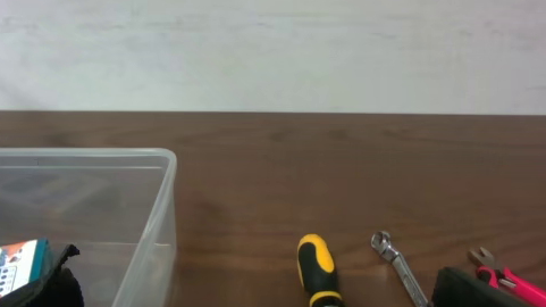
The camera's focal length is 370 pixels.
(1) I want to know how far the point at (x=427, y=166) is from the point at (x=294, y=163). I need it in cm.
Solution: Approximately 16.8 cm.
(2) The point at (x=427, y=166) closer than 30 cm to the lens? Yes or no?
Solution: No.
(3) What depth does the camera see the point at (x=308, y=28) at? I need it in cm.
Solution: Approximately 55.6 cm.
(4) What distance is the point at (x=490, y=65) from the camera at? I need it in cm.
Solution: Approximately 58.1 cm.
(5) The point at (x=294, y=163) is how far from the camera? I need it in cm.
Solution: Approximately 47.7 cm.
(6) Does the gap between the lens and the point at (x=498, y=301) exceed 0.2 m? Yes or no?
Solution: No.
